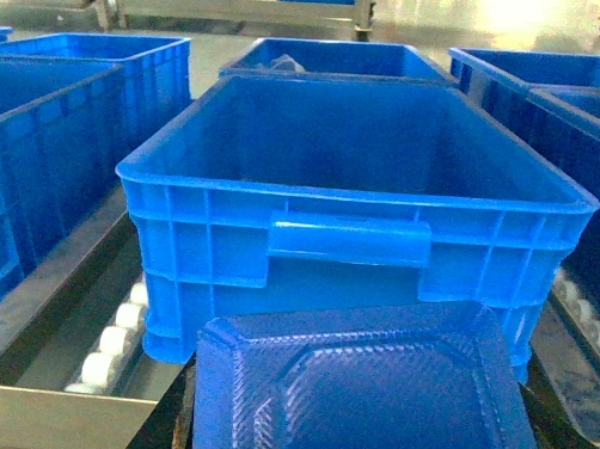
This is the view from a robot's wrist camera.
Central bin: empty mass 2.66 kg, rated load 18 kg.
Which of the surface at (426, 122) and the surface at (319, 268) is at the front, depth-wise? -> the surface at (319, 268)
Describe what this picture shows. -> Several blue plastic bins sit on a rack with rows of pale rollers, with a blue object held close to the camera at the bottom.
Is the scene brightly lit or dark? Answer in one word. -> Bright
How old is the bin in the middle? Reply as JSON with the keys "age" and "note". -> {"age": null, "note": "The photo doesn't show how old the bin is."}
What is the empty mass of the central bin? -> The central bin has an empty mass of 2.66 kg.
